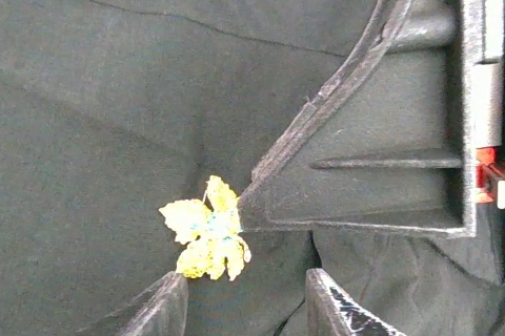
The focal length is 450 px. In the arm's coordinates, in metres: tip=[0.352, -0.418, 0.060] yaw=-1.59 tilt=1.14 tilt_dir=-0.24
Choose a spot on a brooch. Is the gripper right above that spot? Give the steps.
Brooch: at (206, 240)
Going straight down, the gripper lands at: (211, 287)
Error right in the picture ≈ -0.003 m
Error up in the picture ≈ 0.019 m
Picture right, in the arm's axes = (cos(yaw), sin(yaw)) = (cos(-1.59), sin(-1.59)) = (-0.019, -1.000)
Picture up, in the arm's axes = (-sin(yaw), cos(yaw)) = (1.000, -0.019)
Move = error right × picture right + error up × picture up = -0.003 × (-0.019, -1.000) + 0.019 × (1.000, -0.019) = (0.019, 0.003) m
Target = tip + move = (0.352, -0.418) + (0.019, 0.003) = (0.371, -0.415) m
Distance to move = √(0.019² + 0.003²) = 0.019 m
Lined up (within 0.02 m)? 0.019 < 0.02, so yes
